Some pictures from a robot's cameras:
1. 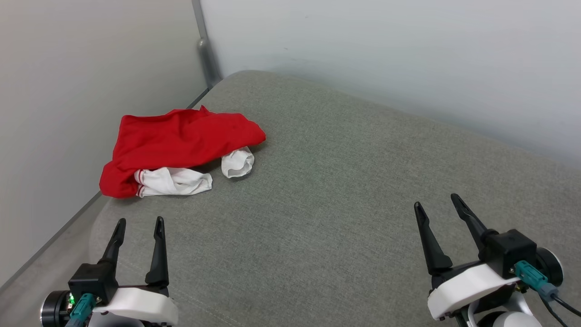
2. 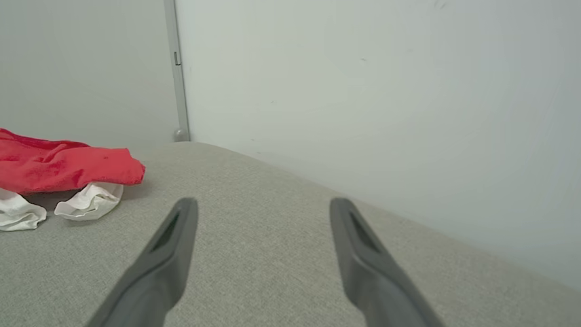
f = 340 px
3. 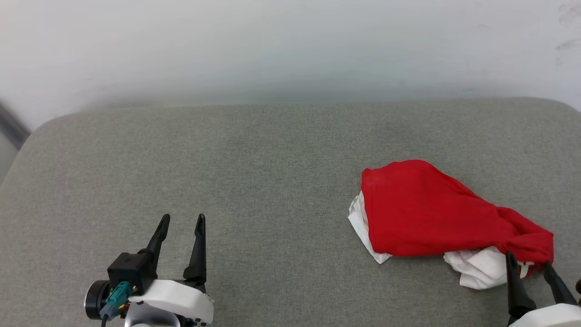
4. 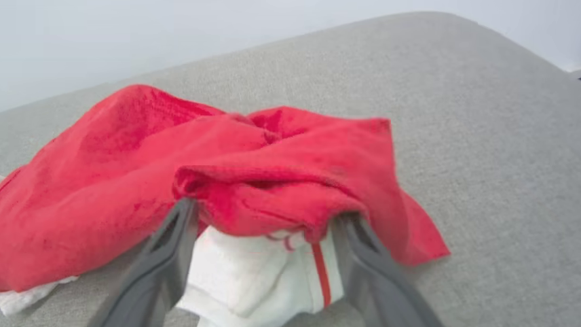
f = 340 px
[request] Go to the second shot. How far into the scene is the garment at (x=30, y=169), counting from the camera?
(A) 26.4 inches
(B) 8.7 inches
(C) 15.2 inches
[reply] C
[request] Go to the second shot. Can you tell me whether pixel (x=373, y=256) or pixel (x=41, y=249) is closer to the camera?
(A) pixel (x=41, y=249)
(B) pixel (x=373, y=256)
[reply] B
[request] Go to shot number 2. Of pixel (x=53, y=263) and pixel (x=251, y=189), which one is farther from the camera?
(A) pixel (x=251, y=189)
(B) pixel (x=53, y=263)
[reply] A
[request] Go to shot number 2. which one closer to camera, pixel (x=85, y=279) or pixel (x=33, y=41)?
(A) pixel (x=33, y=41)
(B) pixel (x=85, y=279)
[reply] B
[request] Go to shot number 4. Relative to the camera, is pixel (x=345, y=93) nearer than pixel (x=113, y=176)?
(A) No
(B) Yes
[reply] A
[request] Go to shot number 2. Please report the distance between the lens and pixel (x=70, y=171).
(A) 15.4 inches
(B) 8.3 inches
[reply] A
